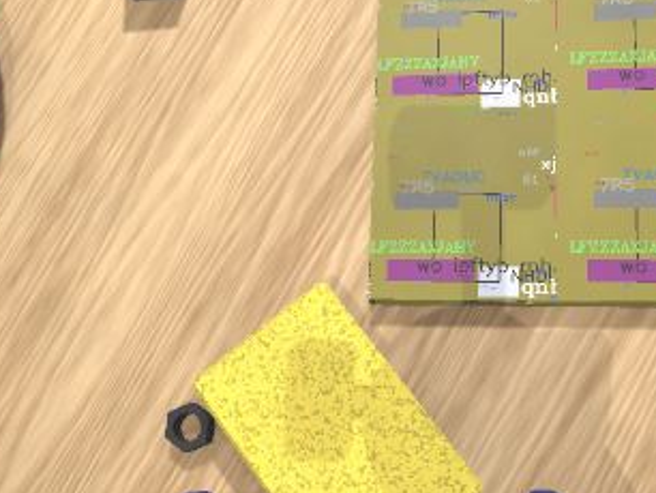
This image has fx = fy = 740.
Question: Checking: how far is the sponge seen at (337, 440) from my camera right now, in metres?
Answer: about 0.292 metres

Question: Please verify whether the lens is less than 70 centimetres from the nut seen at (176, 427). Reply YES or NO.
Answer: YES

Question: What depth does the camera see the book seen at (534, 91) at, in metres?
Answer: about 0.338 metres

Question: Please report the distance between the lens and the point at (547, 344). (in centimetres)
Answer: about 31.7 centimetres

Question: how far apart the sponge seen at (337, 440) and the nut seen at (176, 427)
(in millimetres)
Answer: about 82 millimetres

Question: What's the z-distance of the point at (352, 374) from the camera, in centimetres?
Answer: about 29.9 centimetres

